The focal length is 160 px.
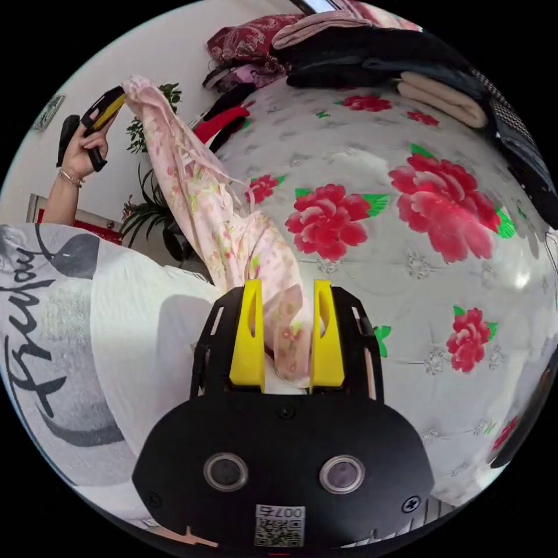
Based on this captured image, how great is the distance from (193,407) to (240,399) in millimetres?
18

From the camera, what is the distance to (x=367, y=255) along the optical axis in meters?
0.184

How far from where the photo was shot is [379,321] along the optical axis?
159mm

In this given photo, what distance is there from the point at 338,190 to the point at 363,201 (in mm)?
45

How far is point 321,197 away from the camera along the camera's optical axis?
0.767 feet

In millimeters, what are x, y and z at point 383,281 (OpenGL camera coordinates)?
(119, 4, -168)

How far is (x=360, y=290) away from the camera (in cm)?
17.9

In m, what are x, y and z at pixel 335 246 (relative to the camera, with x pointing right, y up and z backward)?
(0.075, 0.052, -0.212)

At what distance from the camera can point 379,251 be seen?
17.6 cm

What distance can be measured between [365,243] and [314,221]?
0.085 m

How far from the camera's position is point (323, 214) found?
0.750 feet

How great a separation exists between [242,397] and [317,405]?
26 mm

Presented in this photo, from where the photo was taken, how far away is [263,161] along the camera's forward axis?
0.320m

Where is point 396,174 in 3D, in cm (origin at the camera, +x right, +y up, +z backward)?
(18.1, 17.3, -18.4)

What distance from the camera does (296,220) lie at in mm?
252

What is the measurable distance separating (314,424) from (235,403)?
1.07 inches

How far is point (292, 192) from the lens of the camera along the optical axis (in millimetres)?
262

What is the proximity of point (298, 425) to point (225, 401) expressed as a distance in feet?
0.084
